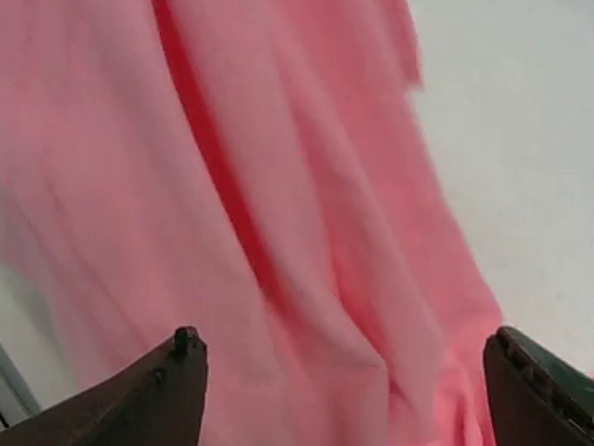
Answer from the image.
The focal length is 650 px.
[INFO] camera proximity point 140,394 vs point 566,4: Point 140,394
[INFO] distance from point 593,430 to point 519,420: 3.4 cm
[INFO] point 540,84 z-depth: 39.2 cm
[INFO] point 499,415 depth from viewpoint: 13.0 cm
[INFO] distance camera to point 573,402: 9.2 cm
